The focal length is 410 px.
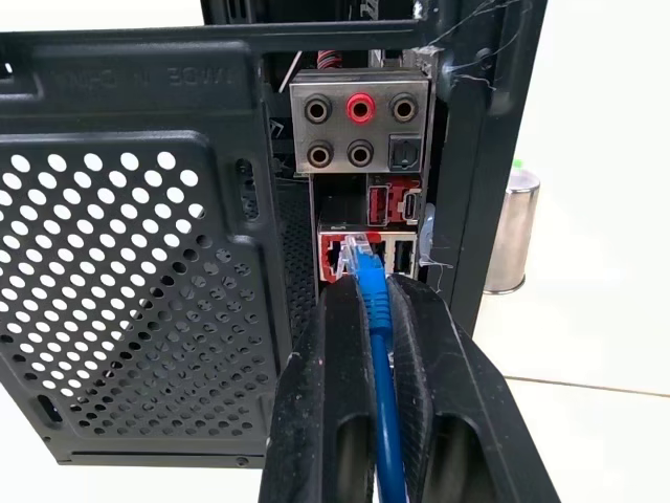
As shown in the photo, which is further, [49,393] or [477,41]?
[49,393]

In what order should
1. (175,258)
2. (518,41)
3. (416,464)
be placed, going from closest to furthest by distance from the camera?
(416,464) < (518,41) < (175,258)

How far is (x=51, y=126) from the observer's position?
0.367ft

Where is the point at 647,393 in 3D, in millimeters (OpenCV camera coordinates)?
(178, 80, 229)

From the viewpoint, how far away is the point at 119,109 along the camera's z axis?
109 millimetres

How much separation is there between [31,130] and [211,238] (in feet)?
0.186

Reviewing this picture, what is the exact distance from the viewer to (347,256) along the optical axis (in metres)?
0.132

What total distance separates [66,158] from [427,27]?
0.104 meters

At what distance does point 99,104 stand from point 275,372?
112 mm

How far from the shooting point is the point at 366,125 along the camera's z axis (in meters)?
0.117

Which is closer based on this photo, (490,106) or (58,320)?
(490,106)

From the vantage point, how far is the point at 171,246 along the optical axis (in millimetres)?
133

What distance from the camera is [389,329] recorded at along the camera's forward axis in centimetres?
8.6

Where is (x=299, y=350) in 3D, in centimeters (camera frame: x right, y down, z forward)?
(-0.5, 1.7, 7.1)

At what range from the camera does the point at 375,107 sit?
0.375ft

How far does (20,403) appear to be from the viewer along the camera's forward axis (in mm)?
174

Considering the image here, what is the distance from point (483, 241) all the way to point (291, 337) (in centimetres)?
7.8

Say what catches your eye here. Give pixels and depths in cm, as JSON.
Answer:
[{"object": "port", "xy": [334, 255], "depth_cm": 13.9}, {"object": "vent grille", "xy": [137, 294], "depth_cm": 14.3}]
